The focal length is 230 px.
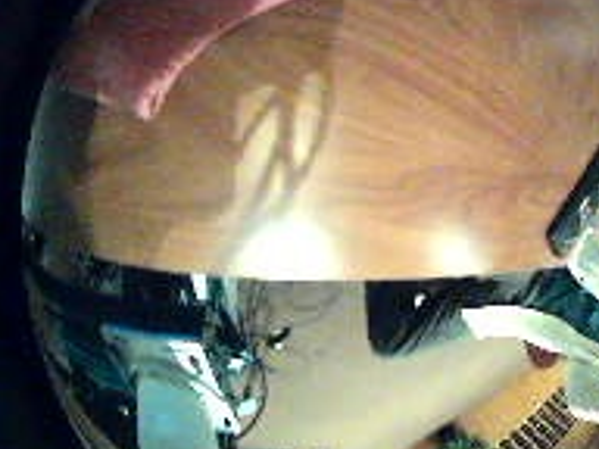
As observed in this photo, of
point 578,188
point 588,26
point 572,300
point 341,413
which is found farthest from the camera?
point 341,413

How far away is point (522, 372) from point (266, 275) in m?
5.587

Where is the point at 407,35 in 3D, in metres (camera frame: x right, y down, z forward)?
(0.038, -0.091, 0.087)

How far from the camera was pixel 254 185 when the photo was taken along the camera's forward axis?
0.118m

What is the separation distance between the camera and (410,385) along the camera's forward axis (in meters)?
1.709

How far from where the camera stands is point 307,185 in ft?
0.390

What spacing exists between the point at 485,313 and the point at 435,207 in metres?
0.568

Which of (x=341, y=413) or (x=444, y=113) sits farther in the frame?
(x=341, y=413)

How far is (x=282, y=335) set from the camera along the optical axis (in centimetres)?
82.1

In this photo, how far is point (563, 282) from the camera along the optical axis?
1.179 feet

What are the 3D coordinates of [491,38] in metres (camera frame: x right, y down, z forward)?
(0.090, -0.112, 0.080)

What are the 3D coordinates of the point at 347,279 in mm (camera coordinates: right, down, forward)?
(28, 34, 146)

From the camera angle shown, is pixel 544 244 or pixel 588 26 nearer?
pixel 588 26

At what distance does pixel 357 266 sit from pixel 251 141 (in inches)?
3.50

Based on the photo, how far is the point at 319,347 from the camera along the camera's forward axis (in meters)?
1.301

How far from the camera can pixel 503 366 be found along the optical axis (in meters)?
2.155

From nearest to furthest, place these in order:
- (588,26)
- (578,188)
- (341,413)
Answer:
1. (588,26)
2. (578,188)
3. (341,413)

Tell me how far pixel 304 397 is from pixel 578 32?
6.622ft

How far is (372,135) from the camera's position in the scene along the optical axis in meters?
0.109

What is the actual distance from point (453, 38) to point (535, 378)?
18.724ft

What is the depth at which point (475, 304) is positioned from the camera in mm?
500

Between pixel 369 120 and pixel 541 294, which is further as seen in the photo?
pixel 541 294

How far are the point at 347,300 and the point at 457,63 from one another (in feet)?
3.918
